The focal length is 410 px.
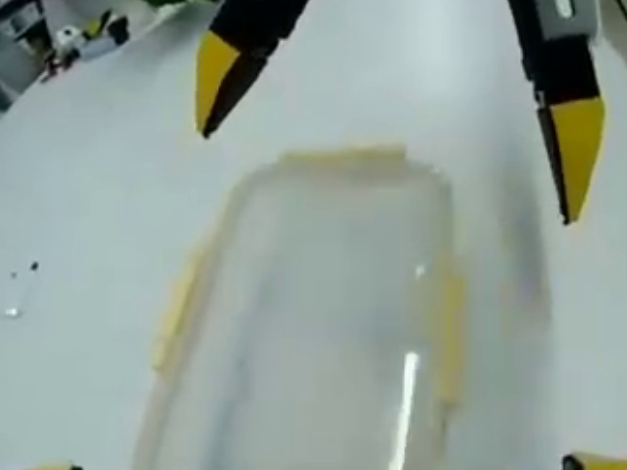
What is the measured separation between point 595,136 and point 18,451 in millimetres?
382

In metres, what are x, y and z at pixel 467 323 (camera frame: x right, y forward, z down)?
(0.082, 0.205, 0.046)

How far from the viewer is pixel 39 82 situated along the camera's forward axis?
2.728 ft

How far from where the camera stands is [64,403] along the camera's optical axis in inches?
9.05

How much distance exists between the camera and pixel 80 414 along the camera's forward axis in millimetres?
221

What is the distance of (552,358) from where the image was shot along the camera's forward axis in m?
0.179

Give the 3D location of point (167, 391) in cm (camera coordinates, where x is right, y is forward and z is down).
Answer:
(-8.7, 21.8, 9.0)

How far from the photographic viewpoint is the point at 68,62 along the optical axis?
31.79 inches

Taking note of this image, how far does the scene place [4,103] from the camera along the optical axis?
204.5 cm

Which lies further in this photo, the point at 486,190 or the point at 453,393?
the point at 486,190

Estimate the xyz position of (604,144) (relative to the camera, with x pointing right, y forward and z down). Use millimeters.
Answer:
(232, 264, -80)

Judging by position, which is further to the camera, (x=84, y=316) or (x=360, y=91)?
(x=360, y=91)

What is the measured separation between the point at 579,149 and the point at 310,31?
0.453m

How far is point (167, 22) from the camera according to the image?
2.444 ft

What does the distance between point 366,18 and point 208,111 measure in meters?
0.413

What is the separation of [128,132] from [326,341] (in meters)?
0.367

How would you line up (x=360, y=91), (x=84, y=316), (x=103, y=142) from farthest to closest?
(x=103, y=142) > (x=360, y=91) > (x=84, y=316)

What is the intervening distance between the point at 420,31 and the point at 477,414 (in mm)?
423

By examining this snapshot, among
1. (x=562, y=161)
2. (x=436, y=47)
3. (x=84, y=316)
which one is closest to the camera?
(x=562, y=161)

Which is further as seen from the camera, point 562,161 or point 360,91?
point 360,91

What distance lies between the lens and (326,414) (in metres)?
0.191

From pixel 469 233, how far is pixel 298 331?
12.0cm

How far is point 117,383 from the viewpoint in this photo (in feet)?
0.759
